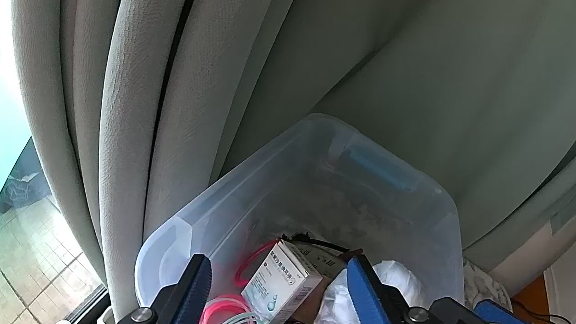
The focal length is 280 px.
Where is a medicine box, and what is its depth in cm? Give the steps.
Position in the image: (281, 283)
Edge pixels: (258, 267), (301, 304)
Apparent span = sqrt((301 - 258)^2 + (304 - 267)^2) = 57 px
Physical span ≈ 5.1 cm
Depth = focal length * physical span / apparent span = 280 * 5.1 / 57 = 25.1 cm
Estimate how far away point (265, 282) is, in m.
0.245
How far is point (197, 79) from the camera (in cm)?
14.8
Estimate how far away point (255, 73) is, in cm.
29.8
